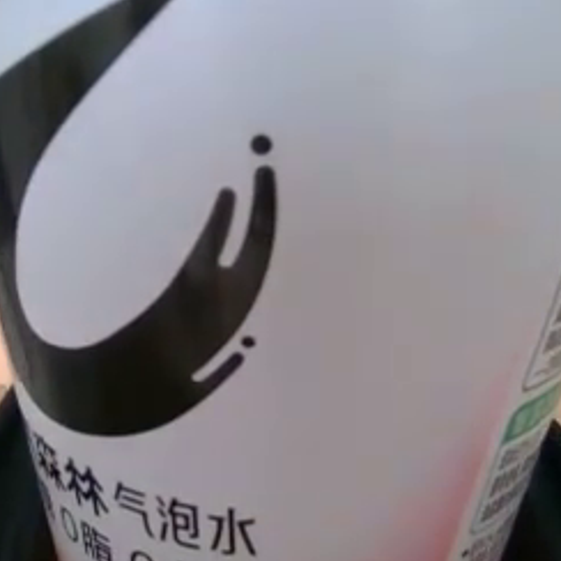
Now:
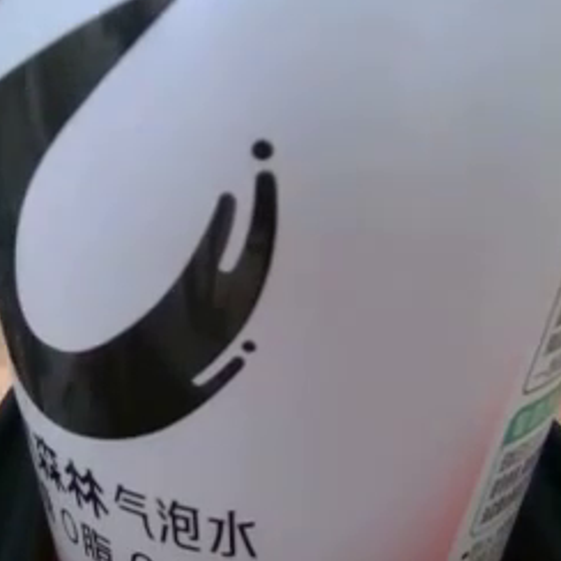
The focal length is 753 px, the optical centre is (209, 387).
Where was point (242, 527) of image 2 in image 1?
moved
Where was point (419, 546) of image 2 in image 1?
on the gripper
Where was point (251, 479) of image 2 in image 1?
moved
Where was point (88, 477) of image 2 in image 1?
on the gripper
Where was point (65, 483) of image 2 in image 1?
on the gripper
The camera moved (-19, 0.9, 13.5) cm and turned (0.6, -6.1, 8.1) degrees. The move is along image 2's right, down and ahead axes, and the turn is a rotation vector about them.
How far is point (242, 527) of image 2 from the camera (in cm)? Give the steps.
In image 1: it moved, so can't triangulate
Depth by eye ≈ 6.7 cm
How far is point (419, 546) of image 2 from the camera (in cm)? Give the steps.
In image 1: it moves with the camera, so can't triangulate
Depth by eye ≈ 7.0 cm
